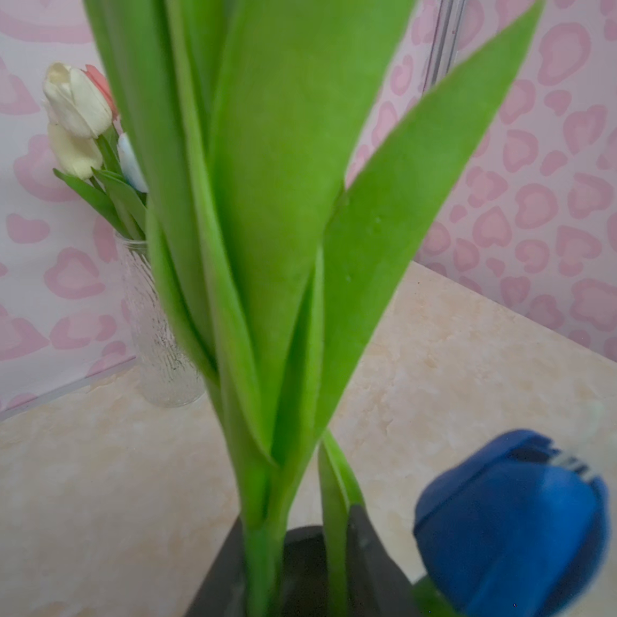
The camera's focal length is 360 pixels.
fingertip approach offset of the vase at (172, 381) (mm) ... 288
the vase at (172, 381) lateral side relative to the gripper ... left
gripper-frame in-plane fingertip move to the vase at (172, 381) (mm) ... left: 145, down: 162
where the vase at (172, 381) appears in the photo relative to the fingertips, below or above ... above
